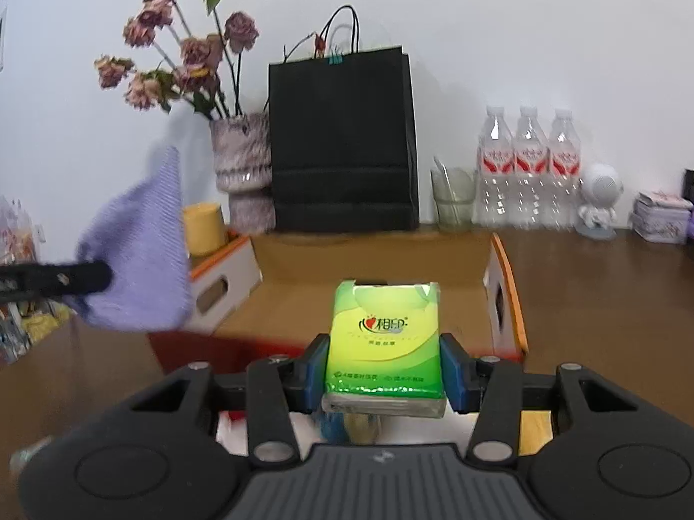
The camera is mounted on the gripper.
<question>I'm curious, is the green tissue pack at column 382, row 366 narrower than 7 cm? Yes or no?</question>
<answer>yes</answer>
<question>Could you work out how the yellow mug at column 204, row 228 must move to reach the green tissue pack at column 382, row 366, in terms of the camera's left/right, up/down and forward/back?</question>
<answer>33.0 cm right, 8.3 cm down, 50.5 cm back</answer>
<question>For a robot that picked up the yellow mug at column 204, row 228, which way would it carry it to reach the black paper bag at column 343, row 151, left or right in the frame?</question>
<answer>right</answer>
